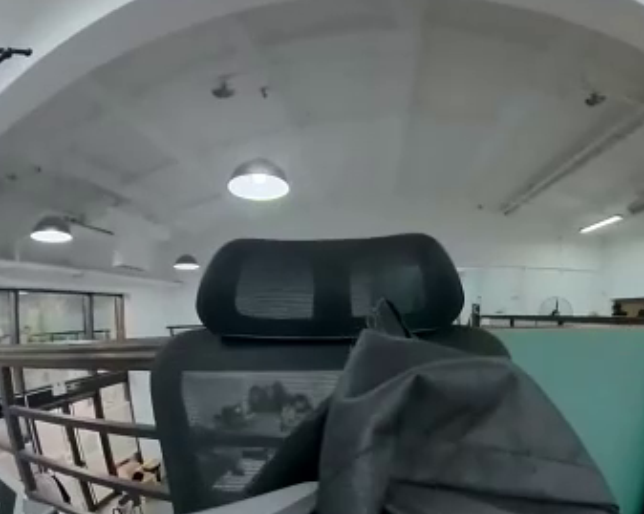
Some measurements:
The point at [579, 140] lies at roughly 3.12 meters from the camera.
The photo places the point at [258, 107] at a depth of 3.08 meters.
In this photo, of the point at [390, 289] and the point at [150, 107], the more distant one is the point at [150, 107].
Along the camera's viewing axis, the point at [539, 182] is 4.12 meters out.
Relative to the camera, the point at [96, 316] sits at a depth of 4.95 meters.
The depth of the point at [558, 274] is 4.83 meters.
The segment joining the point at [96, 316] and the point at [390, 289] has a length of 6.48 meters.
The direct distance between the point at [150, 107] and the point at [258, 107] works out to 1.12 meters.
